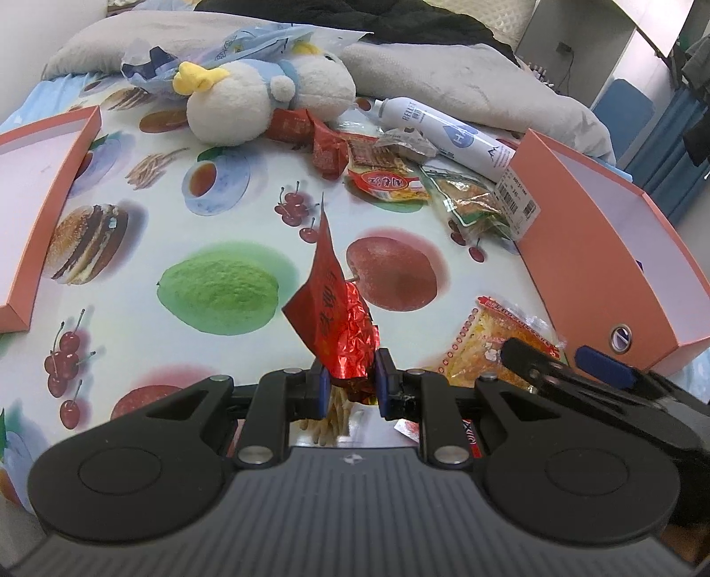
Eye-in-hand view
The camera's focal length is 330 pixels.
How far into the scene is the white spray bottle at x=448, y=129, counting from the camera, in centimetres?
The white spray bottle at x=448, y=129 sits about 40.9 cm away.
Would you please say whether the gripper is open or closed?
The gripper is mostly closed, with its fingertips close together around a shiny red packet.
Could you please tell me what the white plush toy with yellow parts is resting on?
The fruit-patterned tabletop
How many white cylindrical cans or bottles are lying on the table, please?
Just one
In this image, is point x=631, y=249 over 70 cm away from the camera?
no
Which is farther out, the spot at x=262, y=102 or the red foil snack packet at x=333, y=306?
The spot at x=262, y=102 is further.
